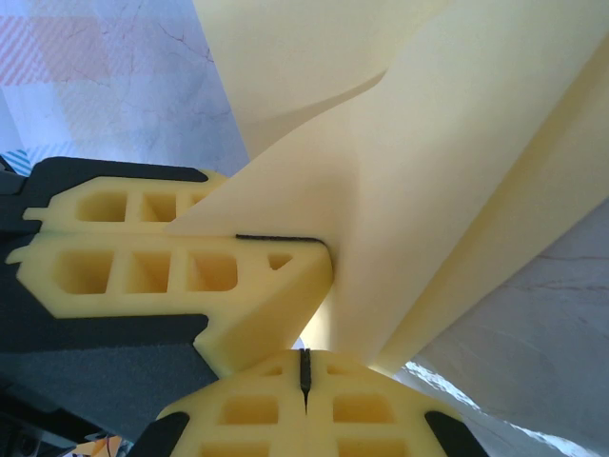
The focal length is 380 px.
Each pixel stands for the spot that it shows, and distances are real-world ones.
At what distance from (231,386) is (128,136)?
0.152 metres

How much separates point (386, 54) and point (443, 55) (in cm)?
1.2

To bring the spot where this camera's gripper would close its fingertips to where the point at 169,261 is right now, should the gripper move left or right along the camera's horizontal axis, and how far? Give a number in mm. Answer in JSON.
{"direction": "left", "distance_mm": 29}

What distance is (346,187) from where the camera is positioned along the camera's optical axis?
8.1 centimetres

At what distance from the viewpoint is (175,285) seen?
0.073 metres

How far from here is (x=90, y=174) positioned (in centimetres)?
8.9

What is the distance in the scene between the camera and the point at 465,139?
0.061 m

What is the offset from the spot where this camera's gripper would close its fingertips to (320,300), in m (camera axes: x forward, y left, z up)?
(0.003, -0.004, 0.017)

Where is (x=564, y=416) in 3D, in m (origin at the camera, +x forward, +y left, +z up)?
(0.066, -0.047, -0.033)

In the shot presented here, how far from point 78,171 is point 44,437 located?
0.067 metres

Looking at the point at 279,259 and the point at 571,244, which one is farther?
the point at 279,259

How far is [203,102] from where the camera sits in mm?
121

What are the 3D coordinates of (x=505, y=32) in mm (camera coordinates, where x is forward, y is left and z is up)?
(52, -29, 28)

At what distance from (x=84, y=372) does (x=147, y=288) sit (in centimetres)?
2.0

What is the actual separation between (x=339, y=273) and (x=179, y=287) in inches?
1.50

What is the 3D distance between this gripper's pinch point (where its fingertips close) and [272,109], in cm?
6.7

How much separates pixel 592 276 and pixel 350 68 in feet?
0.181

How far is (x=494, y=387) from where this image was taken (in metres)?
0.074

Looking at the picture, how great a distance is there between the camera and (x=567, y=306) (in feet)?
0.194

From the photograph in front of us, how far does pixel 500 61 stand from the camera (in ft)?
0.178

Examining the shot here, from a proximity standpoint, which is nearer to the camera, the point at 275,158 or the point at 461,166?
the point at 461,166

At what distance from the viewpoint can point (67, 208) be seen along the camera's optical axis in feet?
0.263

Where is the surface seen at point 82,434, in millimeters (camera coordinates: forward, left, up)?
(100, 59, -55)

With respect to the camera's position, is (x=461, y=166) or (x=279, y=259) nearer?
(x=461, y=166)

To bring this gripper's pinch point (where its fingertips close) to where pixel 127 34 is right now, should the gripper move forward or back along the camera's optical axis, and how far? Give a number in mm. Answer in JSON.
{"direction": "forward", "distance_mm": 53}
